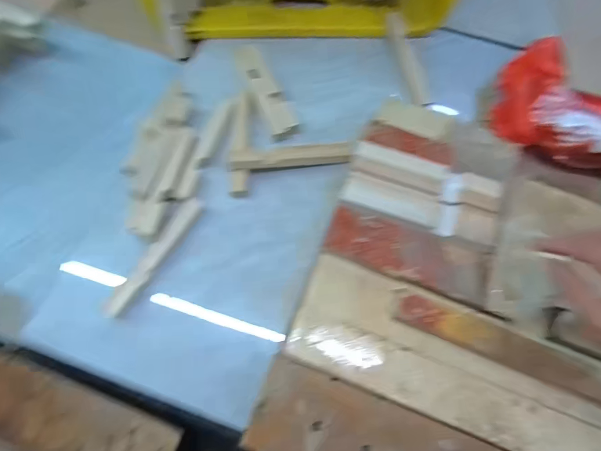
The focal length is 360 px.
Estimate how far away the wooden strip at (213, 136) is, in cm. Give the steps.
Endpoints: (231, 98), (198, 166)
Real size ≈ 9.6 cm
Size in pixels = sqrt((231 - 198)^2 + (166 - 98)^2) = 76 px
Distance = focal length * real size / size in pixels = 360 * 9.6 / 76 = 45.5 cm
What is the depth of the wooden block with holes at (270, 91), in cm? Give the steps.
Endpoints: (240, 46), (288, 133)
Real size ≈ 13.4 cm
Size in pixels = sqrt((288 - 240)^2 + (133 - 46)^2) = 99 px
Distance = focal length * real size / size in pixels = 360 * 13.4 / 99 = 48.7 cm
